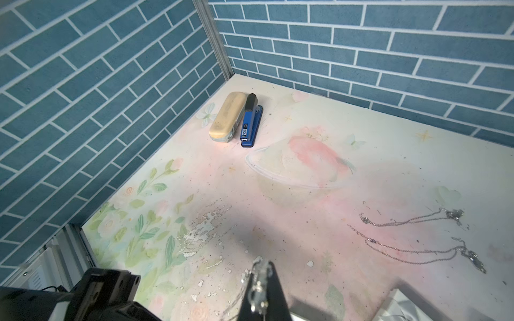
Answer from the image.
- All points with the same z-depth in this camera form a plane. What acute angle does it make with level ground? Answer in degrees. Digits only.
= 37
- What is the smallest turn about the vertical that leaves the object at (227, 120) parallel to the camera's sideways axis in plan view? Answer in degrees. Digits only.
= 66
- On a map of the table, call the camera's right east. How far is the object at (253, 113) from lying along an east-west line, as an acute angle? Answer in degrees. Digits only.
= 77
